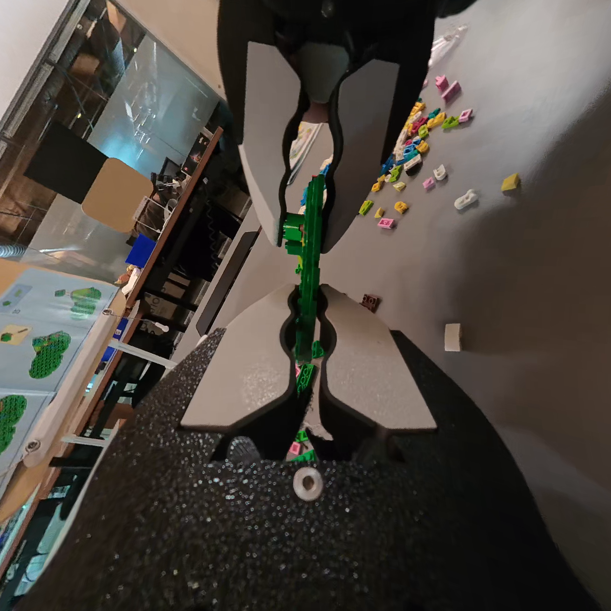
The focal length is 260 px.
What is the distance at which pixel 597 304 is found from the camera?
4.55 inches

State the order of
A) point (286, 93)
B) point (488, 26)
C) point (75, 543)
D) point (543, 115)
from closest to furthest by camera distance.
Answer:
point (75, 543), point (286, 93), point (543, 115), point (488, 26)

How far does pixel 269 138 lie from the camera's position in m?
0.127

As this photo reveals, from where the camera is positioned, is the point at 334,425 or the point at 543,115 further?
the point at 543,115

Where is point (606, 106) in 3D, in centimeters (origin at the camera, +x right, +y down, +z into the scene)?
(17.0, -11.2, 14.5)

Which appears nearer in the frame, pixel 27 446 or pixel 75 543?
pixel 75 543

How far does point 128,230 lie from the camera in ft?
4.806

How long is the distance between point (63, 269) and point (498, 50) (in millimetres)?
4141

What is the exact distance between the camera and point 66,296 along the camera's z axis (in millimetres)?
406

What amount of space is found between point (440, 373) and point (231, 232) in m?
2.420

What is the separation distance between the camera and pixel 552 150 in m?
0.157

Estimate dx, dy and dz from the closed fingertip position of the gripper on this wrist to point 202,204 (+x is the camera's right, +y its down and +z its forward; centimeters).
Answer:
(-63.6, -61.5, 144.0)

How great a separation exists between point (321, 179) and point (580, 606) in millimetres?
135

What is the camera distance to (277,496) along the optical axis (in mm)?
48

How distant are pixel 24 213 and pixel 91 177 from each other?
8.682ft

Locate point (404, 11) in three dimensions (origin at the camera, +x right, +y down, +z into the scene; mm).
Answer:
(42, -123, 108)

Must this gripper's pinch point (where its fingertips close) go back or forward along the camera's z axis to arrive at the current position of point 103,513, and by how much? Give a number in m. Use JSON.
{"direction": "back", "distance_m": 0.095}

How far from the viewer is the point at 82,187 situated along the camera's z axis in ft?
4.249

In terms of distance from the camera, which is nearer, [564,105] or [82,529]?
[82,529]

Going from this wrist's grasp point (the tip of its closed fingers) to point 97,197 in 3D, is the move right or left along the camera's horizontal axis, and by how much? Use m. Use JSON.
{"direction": "left", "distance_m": 1.087}

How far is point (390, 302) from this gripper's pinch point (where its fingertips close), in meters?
0.090

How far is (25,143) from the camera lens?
8.849 ft

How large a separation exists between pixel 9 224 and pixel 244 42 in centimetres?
436.0

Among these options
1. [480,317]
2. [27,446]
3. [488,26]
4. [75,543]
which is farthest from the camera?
[27,446]

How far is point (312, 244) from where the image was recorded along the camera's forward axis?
0.116 meters

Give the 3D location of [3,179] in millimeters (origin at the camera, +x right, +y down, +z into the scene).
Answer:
(-3190, -1328, 2704)

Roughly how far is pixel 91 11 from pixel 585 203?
4.665 meters
